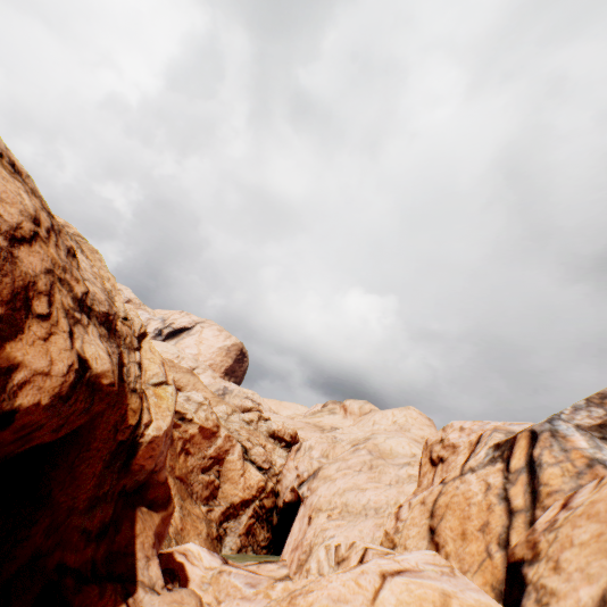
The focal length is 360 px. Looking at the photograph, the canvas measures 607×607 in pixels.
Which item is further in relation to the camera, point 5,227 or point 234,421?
point 234,421

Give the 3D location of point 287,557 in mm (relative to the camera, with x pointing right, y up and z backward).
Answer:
(-853, -14777, -21476)

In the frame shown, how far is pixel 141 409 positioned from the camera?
11942mm

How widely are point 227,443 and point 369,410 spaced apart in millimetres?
26584

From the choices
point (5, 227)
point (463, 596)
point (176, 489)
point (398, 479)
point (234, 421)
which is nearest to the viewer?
point (5, 227)

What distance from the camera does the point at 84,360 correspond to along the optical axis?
763cm

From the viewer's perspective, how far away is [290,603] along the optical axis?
1322 centimetres

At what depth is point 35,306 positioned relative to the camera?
261 inches

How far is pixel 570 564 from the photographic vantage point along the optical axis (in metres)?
5.46

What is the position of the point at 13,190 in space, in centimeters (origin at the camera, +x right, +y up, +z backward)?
(-567, 222, -753)

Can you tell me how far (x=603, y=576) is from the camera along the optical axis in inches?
187

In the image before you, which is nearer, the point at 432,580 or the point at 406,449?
the point at 432,580

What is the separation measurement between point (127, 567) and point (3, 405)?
769cm

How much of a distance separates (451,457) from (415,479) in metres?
4.36

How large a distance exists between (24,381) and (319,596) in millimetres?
12360

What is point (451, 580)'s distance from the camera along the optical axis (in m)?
12.3

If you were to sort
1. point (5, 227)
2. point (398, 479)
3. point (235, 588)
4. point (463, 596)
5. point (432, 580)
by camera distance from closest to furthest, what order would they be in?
point (5, 227)
point (463, 596)
point (432, 580)
point (235, 588)
point (398, 479)

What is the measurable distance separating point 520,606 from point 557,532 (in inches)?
54.8

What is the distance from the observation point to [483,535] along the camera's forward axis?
502 inches

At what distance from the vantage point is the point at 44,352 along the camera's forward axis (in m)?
6.44

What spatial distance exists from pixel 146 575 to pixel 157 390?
577cm

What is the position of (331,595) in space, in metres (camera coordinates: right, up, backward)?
(1.01, -9.96, -12.53)

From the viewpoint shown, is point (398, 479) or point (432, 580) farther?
point (398, 479)
